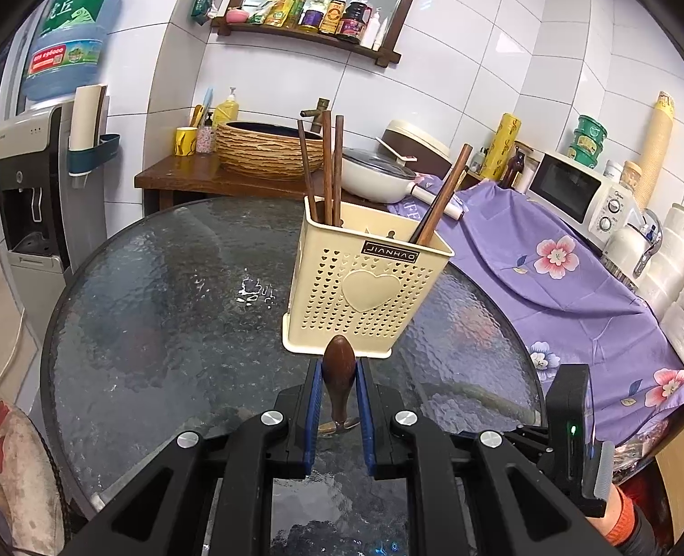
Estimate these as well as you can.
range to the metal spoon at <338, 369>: 10.8 centimetres
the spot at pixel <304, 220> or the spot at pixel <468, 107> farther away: the spot at pixel <468, 107>
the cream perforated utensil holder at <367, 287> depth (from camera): 25.8 centimetres
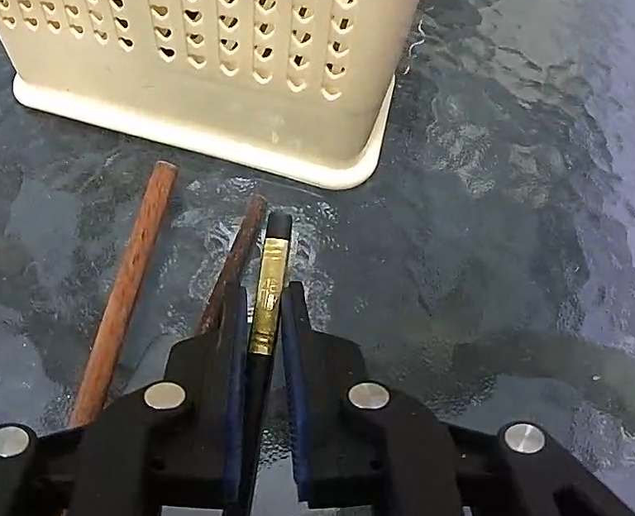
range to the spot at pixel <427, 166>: 16.5 centimetres
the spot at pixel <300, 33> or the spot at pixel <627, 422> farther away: the spot at pixel <627, 422>
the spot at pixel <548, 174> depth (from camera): 17.0 centimetres
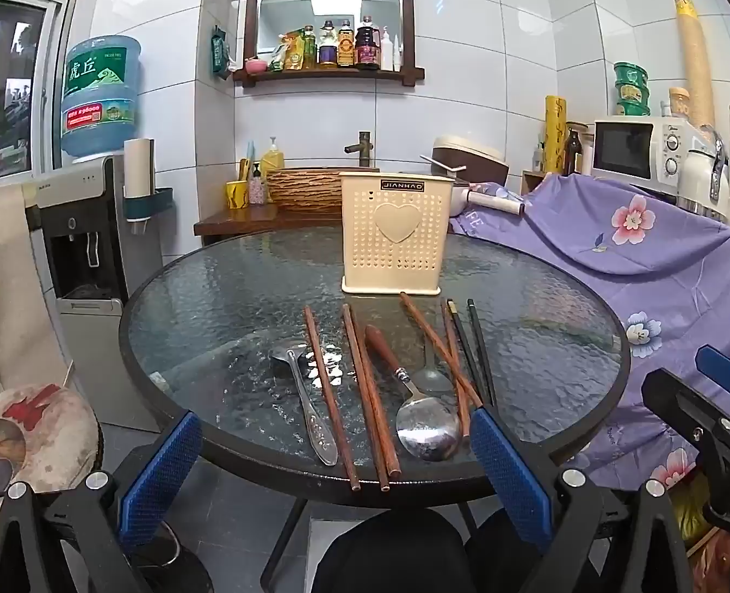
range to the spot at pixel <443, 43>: 112.7 centimetres
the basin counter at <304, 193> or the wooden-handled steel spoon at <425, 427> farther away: the basin counter
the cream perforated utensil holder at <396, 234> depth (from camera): 41.4 centimetres
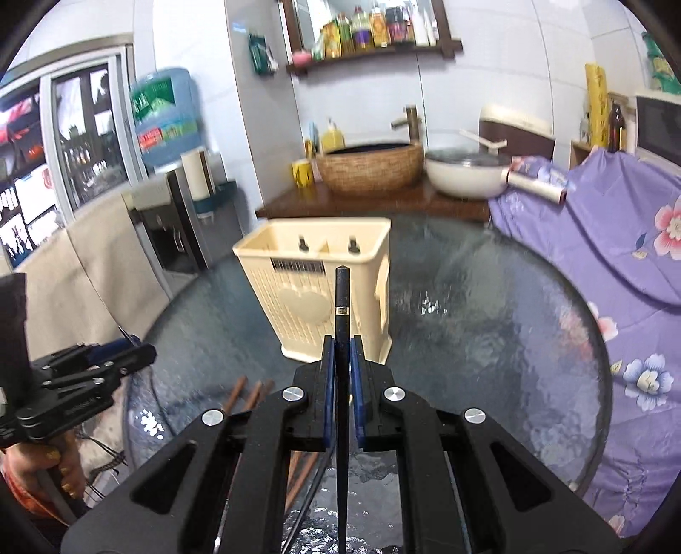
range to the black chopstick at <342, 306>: 11.9 centimetres
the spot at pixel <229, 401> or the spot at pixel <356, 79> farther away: the spot at pixel <356, 79>
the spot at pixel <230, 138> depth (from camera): 85.3 centimetres
